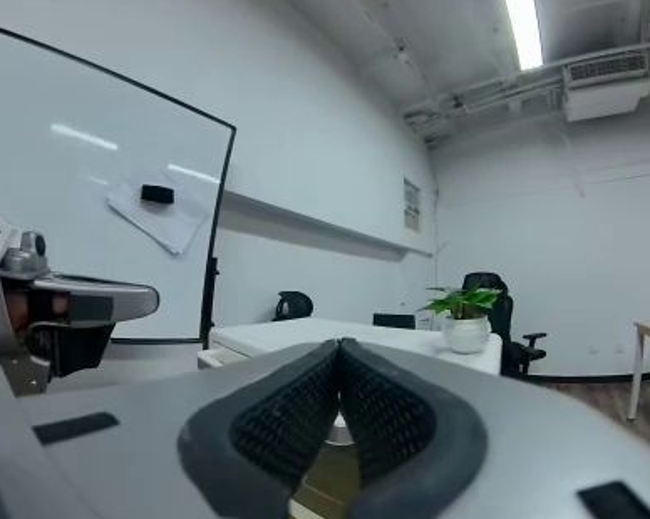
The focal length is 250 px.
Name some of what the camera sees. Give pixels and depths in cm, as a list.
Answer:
- oven (288, 335): 42.1 cm

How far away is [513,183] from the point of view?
230.3cm

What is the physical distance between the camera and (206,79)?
3.190 feet

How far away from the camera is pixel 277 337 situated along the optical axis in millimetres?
409

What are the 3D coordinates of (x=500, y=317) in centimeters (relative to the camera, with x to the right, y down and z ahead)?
(132.8, 49.1, 170.9)

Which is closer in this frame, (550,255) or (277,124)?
(277,124)

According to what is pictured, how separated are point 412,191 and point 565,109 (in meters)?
1.952

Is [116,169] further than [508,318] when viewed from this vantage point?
No

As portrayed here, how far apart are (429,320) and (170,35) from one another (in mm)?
3222

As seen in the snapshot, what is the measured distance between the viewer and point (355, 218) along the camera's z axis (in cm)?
179.7

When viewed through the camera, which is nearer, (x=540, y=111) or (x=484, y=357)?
(x=484, y=357)

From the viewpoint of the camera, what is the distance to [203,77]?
961mm

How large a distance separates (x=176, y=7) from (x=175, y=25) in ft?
0.423

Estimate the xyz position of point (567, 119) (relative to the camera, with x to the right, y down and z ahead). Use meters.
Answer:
(2.611, -1.396, 1.749)

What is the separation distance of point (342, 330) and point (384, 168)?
195.4cm

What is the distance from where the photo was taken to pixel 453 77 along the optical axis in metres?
2.010

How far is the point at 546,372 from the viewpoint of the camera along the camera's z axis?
201.5 cm

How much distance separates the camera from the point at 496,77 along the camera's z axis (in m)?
1.675
